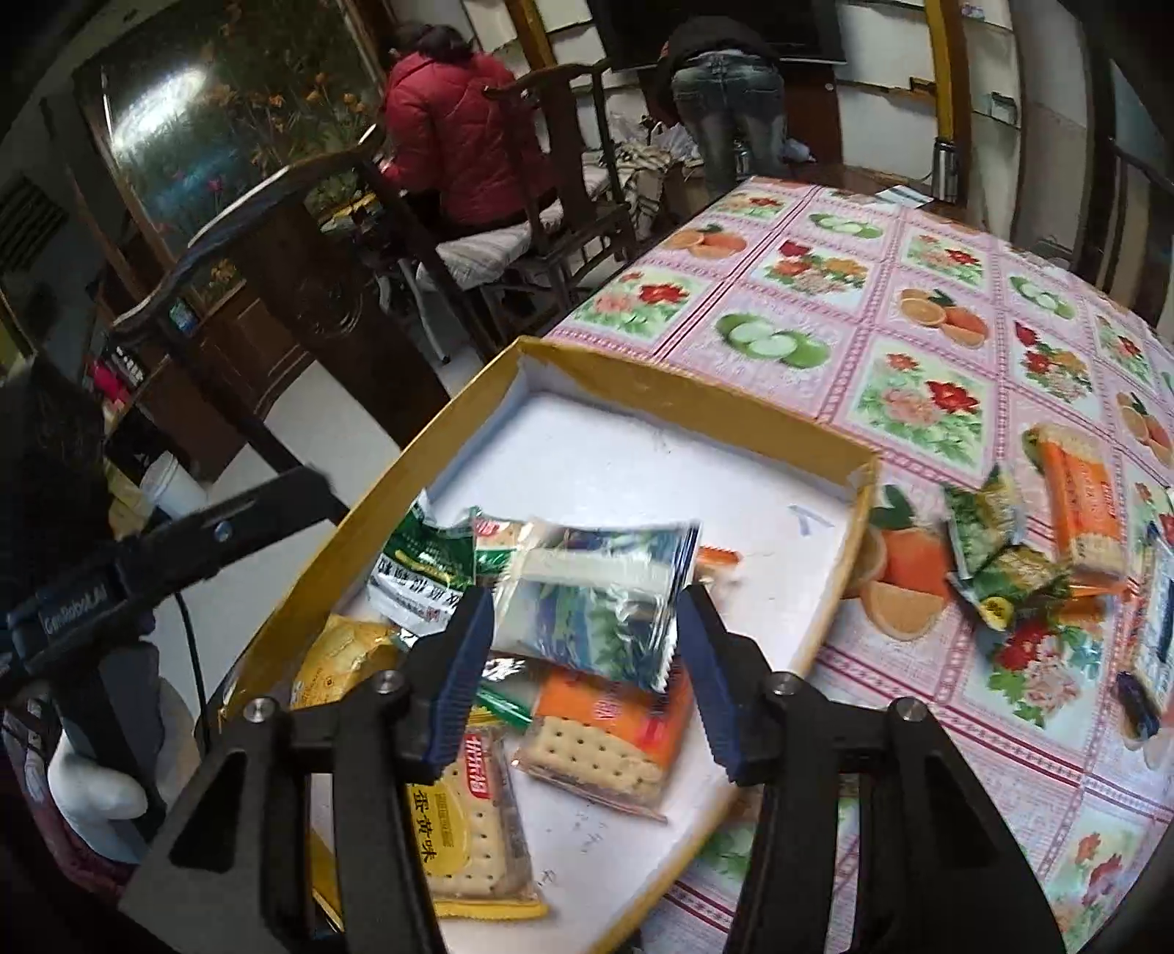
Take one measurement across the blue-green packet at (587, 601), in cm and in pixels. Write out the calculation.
Actual size ≈ 5.9 cm
Opposite edges: (573, 669), (603, 529)
Apparent size = √((603 - 573)² + (669 - 529)²) = 143 px
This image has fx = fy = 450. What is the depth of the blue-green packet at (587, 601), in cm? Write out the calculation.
Depth = focal length × actual size / apparent size = 450 × 5.9 / 143 = 18.6 cm
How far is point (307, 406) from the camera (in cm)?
202.1
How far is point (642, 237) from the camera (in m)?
1.637
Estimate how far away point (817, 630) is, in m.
0.147
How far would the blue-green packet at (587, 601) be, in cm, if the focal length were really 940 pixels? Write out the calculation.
Depth = focal length × actual size / apparent size = 940 × 5.9 / 143 = 38.8 cm
